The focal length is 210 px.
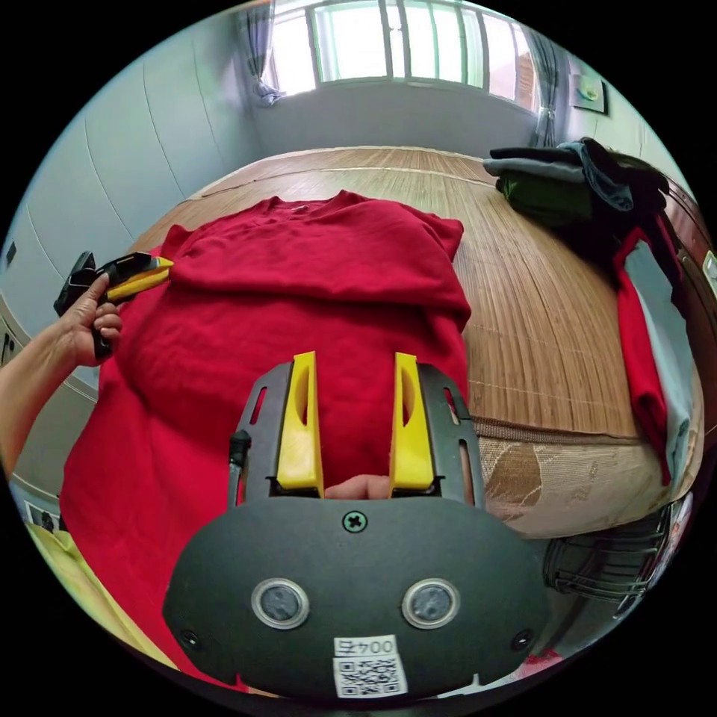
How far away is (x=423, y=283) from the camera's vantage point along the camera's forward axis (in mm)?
171

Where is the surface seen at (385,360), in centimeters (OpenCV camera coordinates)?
(2.0, -0.4, 16.8)

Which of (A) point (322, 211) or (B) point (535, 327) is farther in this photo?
(A) point (322, 211)

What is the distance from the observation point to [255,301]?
0.208m

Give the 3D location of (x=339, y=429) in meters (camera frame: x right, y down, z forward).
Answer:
(-0.015, 0.046, 0.144)

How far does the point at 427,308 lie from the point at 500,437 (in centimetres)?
12.5

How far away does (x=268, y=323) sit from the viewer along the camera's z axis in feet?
0.628

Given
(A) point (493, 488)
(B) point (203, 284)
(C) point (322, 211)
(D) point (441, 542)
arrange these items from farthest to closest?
(C) point (322, 211) → (B) point (203, 284) → (A) point (493, 488) → (D) point (441, 542)

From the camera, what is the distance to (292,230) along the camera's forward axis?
26.9cm

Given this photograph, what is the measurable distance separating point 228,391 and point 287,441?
0.416ft

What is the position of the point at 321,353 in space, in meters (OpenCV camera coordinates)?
(-0.033, -0.009, 0.172)

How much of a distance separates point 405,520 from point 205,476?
0.187 meters

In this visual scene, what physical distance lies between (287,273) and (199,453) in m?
0.209

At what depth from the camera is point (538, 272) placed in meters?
0.231

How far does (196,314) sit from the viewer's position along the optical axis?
0.686 feet

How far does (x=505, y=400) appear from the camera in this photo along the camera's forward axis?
0.495 feet

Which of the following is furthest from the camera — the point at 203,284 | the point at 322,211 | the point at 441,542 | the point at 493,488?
the point at 322,211

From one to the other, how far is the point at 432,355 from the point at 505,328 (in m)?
0.101

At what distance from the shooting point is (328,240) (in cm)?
24.4

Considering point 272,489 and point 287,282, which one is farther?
point 287,282

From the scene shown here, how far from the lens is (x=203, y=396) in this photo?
0.161 m

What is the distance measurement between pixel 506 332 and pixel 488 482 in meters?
0.147
